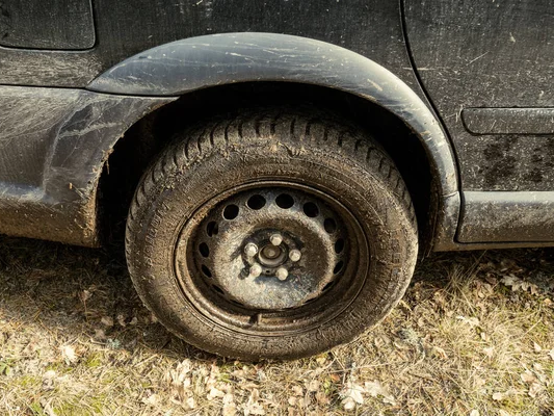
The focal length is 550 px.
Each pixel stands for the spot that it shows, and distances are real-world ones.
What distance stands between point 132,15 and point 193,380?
1.51 meters

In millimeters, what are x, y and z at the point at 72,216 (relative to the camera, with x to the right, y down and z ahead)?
(-771, 33, 2053)

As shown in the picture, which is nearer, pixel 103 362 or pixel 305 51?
pixel 305 51

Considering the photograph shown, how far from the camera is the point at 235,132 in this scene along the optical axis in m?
1.97

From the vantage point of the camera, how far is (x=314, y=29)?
69.1 inches

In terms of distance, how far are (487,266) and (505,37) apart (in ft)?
4.93

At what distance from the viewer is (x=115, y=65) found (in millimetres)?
1813

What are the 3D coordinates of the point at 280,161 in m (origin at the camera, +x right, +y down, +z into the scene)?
(0.01, -0.16, 1.96)

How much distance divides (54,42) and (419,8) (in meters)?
1.17

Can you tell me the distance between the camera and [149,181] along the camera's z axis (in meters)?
2.04

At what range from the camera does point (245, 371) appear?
95.2 inches

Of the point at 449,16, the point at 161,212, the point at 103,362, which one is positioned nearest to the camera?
the point at 449,16

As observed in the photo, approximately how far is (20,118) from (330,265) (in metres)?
1.26

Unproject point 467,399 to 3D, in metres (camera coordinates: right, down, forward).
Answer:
(0.78, 0.79, 2.29)

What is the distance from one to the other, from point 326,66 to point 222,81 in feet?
1.11

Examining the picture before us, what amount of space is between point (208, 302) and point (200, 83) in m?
0.96

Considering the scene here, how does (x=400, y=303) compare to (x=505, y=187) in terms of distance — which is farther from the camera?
(x=400, y=303)

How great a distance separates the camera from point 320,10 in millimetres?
1731

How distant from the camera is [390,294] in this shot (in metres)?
2.22

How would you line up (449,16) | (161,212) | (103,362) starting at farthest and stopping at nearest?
(103,362) > (161,212) > (449,16)

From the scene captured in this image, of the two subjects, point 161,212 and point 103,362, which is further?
point 103,362

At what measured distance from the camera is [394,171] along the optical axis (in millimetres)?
2061

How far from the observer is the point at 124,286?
277 cm
